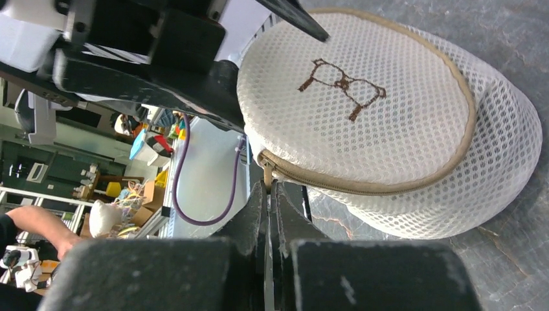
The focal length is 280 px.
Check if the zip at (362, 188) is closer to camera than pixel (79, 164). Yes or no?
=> yes
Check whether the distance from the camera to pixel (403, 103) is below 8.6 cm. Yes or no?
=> no
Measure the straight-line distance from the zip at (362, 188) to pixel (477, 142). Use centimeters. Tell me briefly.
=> Somewhere around 8.2 cm.
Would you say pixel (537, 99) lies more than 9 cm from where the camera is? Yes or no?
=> yes
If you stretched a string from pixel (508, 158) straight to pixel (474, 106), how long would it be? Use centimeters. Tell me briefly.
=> Best guess: 3.9 cm.
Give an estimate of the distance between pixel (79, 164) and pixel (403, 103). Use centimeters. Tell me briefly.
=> Approximately 559.4 cm.
